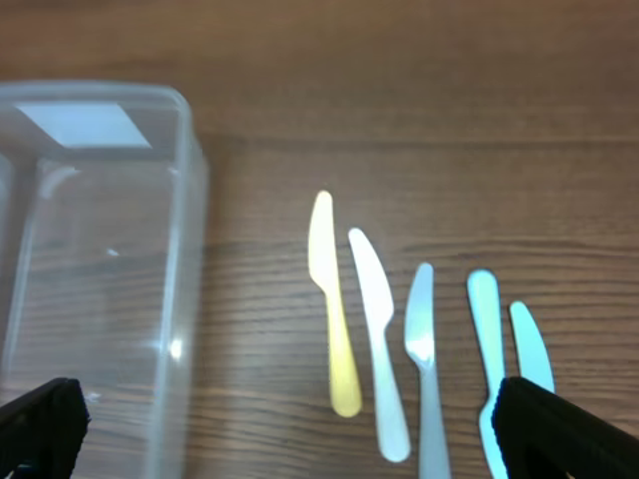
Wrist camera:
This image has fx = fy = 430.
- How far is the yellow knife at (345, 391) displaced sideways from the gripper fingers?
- Should be 1.8 inches right.
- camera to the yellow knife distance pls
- About 12.9 inches.
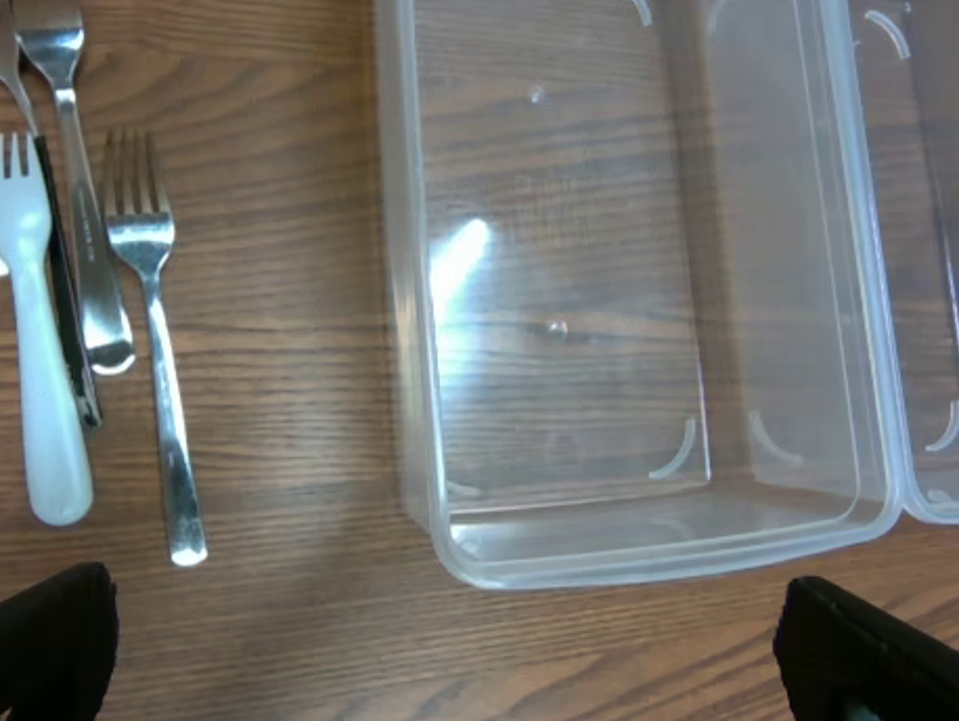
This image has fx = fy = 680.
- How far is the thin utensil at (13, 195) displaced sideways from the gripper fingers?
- Should be 6.7 inches left.
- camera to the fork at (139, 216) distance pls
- About 11.0 inches.
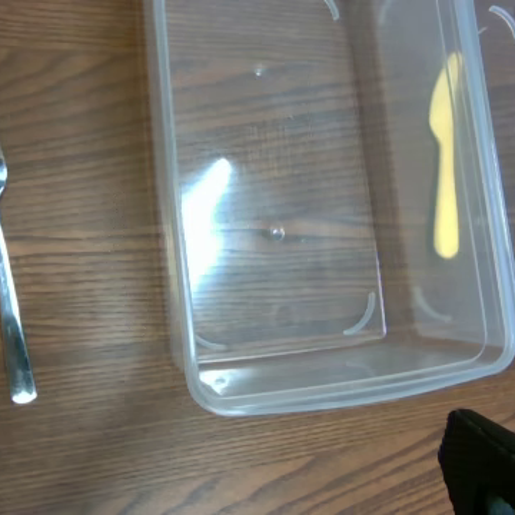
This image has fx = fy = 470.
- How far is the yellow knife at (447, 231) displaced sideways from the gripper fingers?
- Should be 5.8 inches right.
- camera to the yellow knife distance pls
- About 11.6 inches.
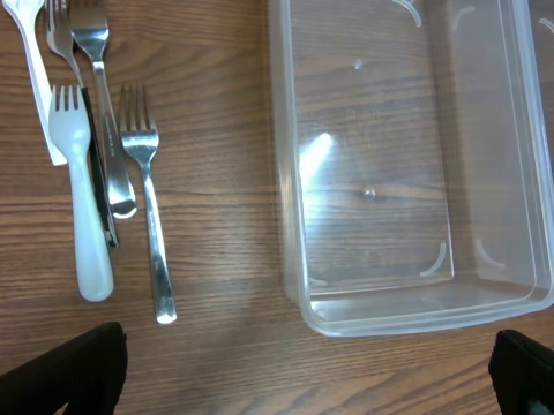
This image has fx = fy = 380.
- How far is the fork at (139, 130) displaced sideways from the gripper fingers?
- Should be 5.0 inches left.
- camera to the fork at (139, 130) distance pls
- About 11.0 inches.
